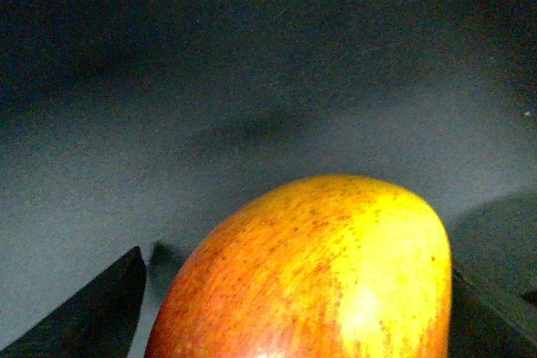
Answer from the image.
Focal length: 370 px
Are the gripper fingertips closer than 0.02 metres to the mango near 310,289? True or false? false
